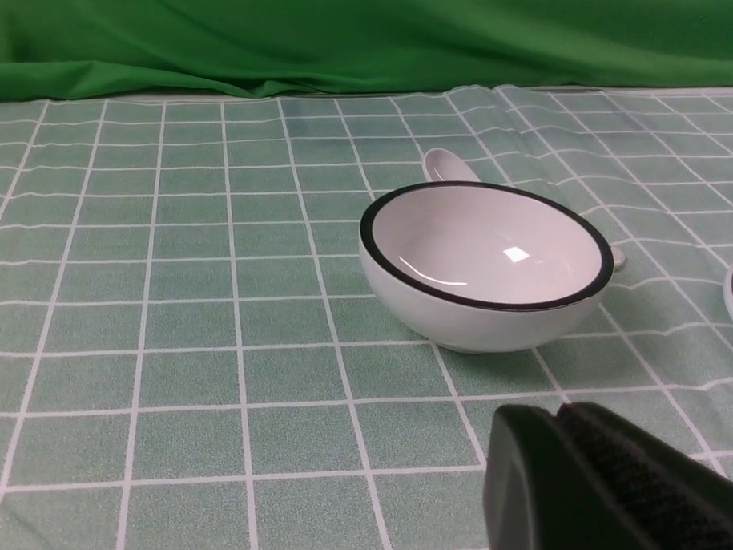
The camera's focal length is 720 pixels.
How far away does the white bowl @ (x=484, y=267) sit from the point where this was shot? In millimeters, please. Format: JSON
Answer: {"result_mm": 367}
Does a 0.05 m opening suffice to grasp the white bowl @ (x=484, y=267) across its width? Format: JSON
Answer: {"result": false}
